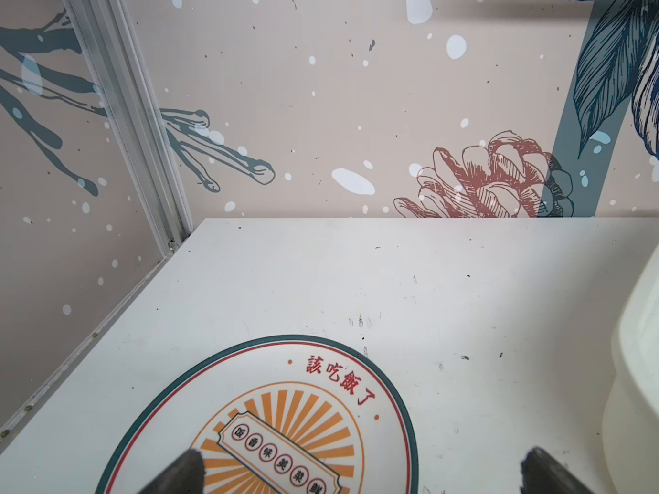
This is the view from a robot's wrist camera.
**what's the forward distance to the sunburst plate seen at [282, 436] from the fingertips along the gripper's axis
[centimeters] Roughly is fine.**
Approximately 9 centimetres.

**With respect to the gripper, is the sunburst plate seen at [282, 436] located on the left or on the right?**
Left.

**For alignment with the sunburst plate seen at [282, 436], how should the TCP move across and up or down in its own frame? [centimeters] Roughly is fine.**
Left by 5 centimetres, down by 10 centimetres.

